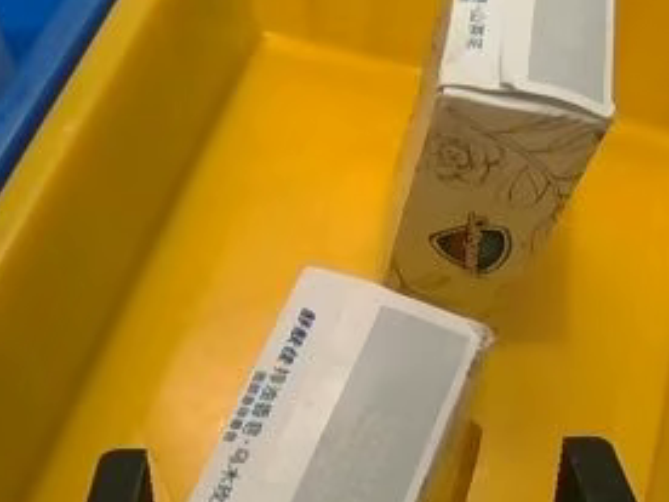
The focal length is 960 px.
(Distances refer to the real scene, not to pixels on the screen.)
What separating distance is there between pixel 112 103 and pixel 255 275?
0.067 m

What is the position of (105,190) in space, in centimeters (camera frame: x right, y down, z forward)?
(-6.0, -1.5, 25.1)

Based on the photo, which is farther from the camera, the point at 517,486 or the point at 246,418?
the point at 517,486

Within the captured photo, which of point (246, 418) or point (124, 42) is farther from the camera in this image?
point (124, 42)

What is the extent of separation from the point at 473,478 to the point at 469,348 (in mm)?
100

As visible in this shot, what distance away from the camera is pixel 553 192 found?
0.214m

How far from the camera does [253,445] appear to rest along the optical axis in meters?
0.150

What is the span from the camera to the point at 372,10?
1.012ft

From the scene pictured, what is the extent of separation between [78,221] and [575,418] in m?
0.142

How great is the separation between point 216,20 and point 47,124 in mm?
82

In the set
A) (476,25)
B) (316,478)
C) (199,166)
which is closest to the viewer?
(316,478)

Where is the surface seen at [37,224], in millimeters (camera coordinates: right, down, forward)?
(-69, -6, 222)

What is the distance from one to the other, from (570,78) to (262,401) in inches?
3.68

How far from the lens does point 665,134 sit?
307 mm

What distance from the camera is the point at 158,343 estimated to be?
270mm

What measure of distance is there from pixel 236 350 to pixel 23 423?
63mm

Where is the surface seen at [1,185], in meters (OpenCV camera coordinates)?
(-0.079, -0.015, 0.228)

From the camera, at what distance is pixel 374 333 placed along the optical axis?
0.525ft

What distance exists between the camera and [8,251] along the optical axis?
0.214m

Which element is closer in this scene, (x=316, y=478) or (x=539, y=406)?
(x=316, y=478)

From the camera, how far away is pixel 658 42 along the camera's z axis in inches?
11.09

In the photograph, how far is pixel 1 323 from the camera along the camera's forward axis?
0.215 m

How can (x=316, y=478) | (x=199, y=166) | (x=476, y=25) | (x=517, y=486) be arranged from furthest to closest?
(x=199, y=166) → (x=517, y=486) → (x=476, y=25) → (x=316, y=478)
